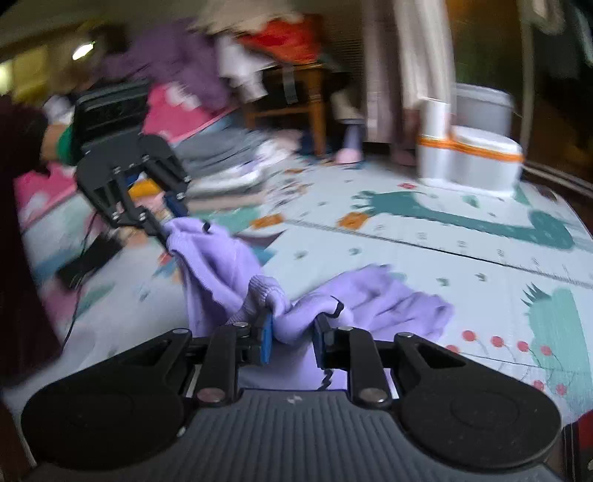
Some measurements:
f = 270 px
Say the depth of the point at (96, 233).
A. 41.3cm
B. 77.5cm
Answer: B.
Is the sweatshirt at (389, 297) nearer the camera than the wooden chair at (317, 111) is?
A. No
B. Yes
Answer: B.
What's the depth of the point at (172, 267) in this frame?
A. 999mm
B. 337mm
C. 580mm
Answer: C.
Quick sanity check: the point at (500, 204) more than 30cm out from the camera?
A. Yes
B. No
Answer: A.
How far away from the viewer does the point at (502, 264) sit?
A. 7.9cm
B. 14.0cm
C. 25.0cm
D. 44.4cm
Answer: D.
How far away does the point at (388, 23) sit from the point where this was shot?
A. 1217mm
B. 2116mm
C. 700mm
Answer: C.
